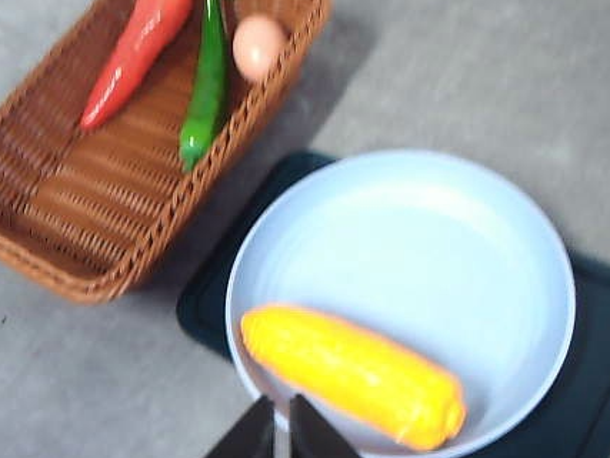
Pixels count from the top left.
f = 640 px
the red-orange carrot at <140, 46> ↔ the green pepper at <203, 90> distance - 0.074 m
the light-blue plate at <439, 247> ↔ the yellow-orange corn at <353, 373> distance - 0.117 m
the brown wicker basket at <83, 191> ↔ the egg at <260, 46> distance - 0.175 m
